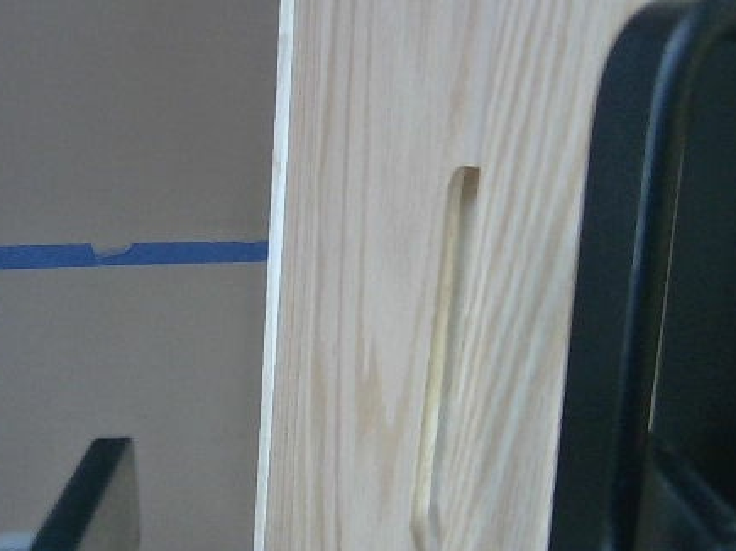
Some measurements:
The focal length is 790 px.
### how far away is the drawer @ x=354, y=201 from pixel x=315, y=27
I need it in millimeters. Tell me briefly.
About 76 mm.

### For this image, determine the depth of the drawer @ x=354, y=201. I need it in millimeters. Tell me briefly.
282 mm, roughly.

### Along the viewing direction, how far away is pixel x=315, y=27? I need it in millimeters. Tell me briefly.
It's roughly 306 mm from the lens.

### distance pixel x=53, y=242 and pixel x=513, y=387
I need it in millimeters. Tell me briefly.
Somewhere around 205 mm.

